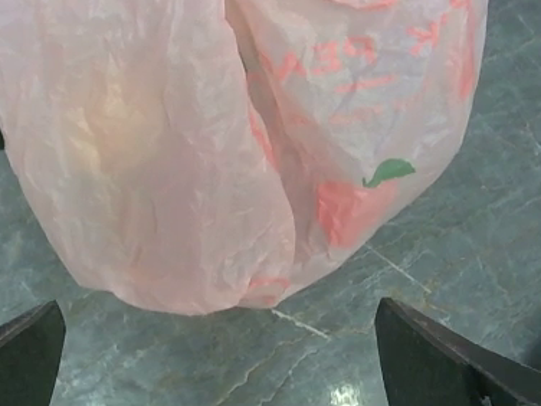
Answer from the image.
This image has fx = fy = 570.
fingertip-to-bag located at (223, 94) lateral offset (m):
right by 0.002
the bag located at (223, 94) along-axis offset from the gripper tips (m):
0.155
